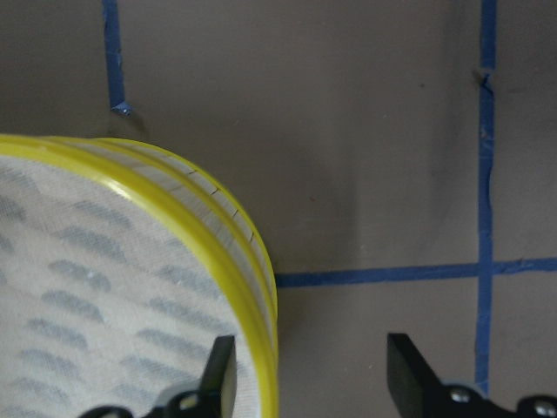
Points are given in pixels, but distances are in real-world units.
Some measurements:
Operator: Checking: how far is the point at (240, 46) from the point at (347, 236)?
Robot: 14.4 cm
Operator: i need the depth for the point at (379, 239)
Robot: Roughly 27.8 cm from the viewpoint.
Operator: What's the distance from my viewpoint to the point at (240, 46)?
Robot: 26.1 cm.
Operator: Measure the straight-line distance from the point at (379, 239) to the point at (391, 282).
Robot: roughly 3.2 cm
